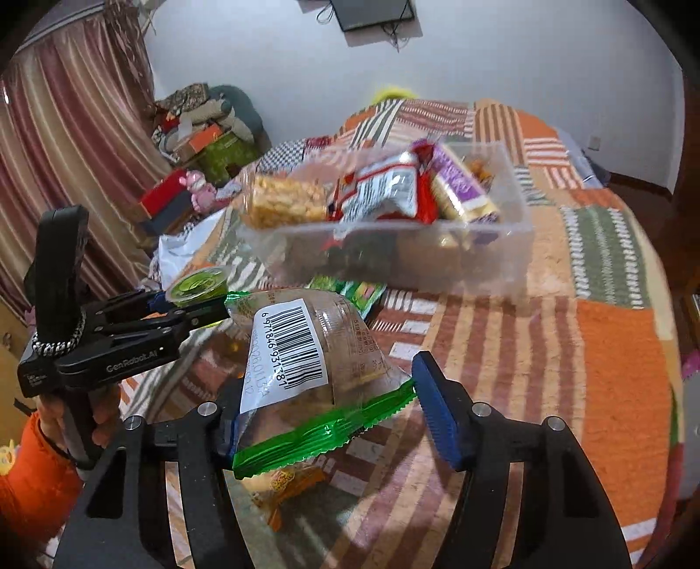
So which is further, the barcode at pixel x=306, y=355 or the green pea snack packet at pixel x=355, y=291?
green pea snack packet
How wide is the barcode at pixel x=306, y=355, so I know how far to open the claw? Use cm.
1.3
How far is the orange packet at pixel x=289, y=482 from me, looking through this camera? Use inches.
4.5
